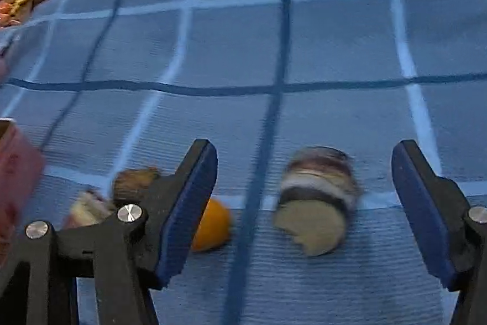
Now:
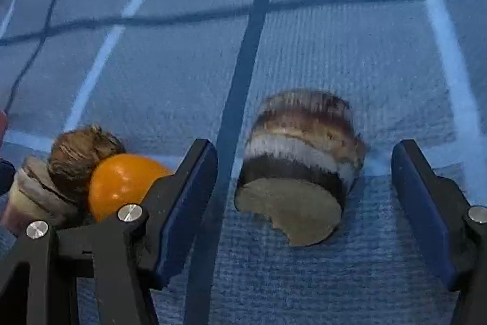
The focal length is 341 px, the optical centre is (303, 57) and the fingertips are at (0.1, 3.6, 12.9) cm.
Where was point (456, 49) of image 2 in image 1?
[428, 124]
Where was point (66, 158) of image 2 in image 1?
[130, 190]
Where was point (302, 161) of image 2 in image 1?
[319, 189]
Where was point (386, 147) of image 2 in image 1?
[375, 190]
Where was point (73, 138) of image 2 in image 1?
[134, 175]
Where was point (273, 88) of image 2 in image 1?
[292, 149]
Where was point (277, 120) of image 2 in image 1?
[302, 165]
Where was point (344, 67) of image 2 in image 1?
[344, 135]
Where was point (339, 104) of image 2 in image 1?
[343, 157]
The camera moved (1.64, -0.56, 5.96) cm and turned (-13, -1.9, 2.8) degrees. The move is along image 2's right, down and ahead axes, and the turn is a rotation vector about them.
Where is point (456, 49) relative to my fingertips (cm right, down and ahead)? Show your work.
Match in image 1: (428, 124)
Lens distortion: large, but it has little effect on this depth
Without the rotation = (428, 124) rotated by (13, 1.9, -2.8) degrees = (440, 40)
Disparity in x = 440 − 456 = -16 px
Pixels from centre = 440 − 303 = 137 px
Depth = (focal length × move right − pixels from centre × move ahead) / disparity = (341 × 1.64 − 137 × 5.96) / (-16) = (559.24 − 816.52) / (-16) = -257.28 / (-16) = 16.1 cm
Right of the camera ≈ 7.8 cm
Down from the camera ≈ -0.4 cm
Offset = (right, down, depth) − fingertips = (7.8, -0.4, 16.1) − (0.1, 3.6, 12.9) = (7.7, -4.0, 3.2) cm
Between the fingers? no
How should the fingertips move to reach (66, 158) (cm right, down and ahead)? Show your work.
Match in image 1: (130, 190)
Lens distortion: too large to triangulate
Depth by eye ≈ 12.1 cm
Right of the camera ≈ -10.7 cm
Down from the camera ≈ 4.5 cm
Offset = (right, down, depth) − fingertips = (-10.7, 4.5, 12.1) − (0.1, 3.6, 12.9) = (-10.8, 0.9, -0.8) cm
Between the fingers? no
